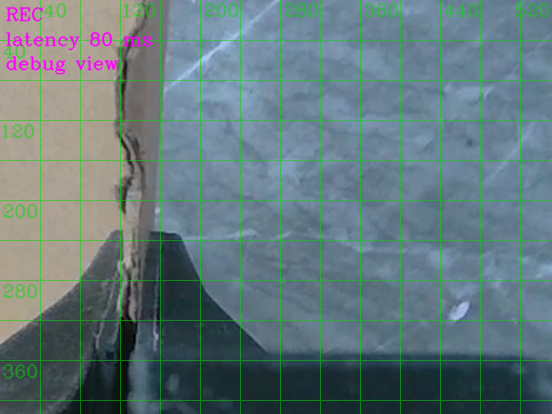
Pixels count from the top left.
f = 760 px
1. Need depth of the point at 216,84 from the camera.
33.5 centimeters
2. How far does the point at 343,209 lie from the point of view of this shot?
30.0 centimeters
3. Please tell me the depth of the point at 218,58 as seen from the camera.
33.9 centimeters
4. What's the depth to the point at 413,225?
29.0 centimeters
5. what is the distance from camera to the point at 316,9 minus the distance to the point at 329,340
4.7 centimeters
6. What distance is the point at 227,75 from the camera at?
33.5 centimeters
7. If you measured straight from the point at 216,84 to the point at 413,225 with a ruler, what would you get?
10.8 centimeters
